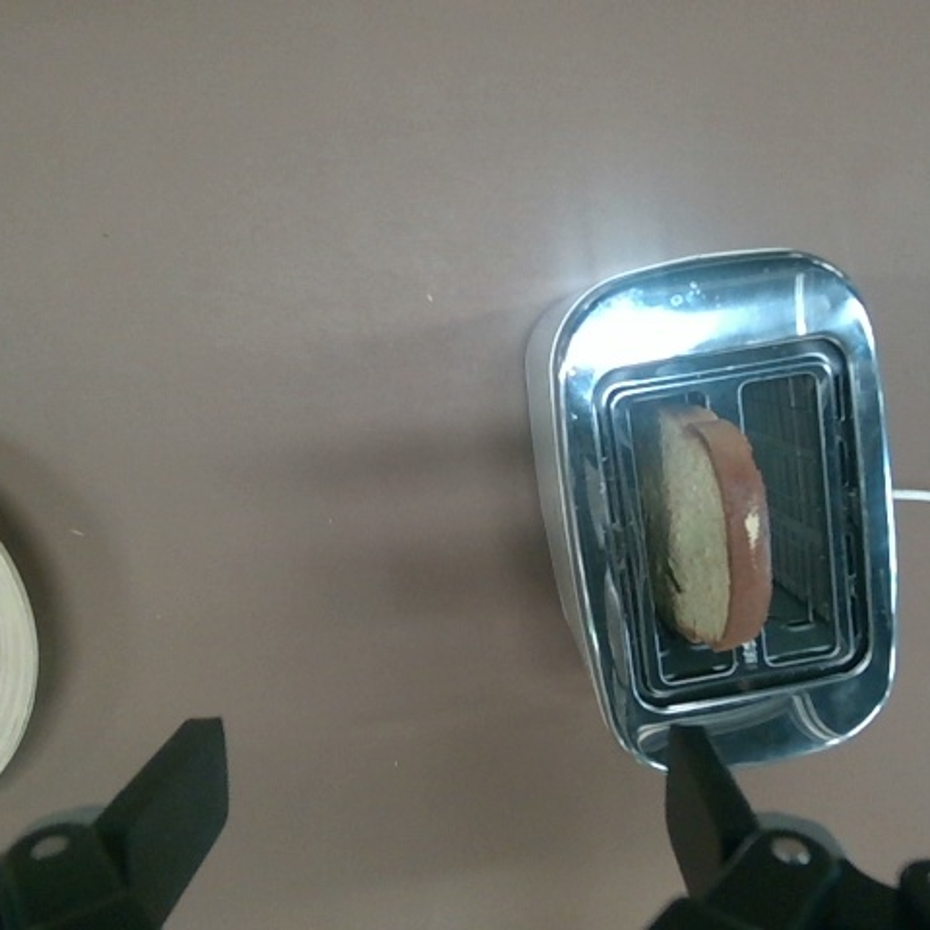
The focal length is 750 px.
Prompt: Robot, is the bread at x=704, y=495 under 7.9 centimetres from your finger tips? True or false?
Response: False

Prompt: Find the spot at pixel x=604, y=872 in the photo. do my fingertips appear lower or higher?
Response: Higher

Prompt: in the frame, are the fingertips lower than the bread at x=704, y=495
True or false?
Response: True

